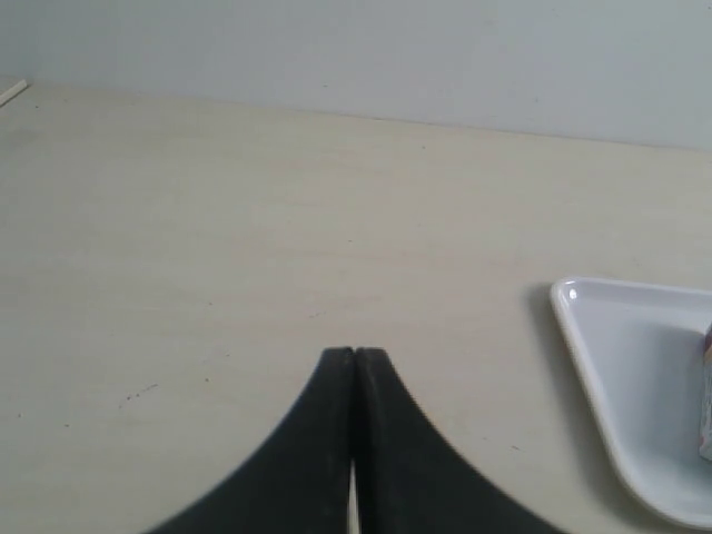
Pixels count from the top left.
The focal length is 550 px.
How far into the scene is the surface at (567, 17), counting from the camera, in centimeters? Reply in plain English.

Along the camera's viewing axis, the surface at (567, 17) is 60.0 cm out.

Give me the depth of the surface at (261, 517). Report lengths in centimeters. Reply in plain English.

The range from the camera to the surface at (261, 517) is 6.0 cm.

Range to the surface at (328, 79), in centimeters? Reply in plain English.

Looking through the camera, the surface at (328, 79) is about 65.3 cm away.

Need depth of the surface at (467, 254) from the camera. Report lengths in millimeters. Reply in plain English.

From where the picture was taken, the surface at (467, 254) is about 463 mm away.

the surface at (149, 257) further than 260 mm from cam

Yep.

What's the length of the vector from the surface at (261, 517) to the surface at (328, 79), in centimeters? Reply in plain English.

A straight line from the surface at (261, 517) to the surface at (328, 79) would be 63.4 cm long.

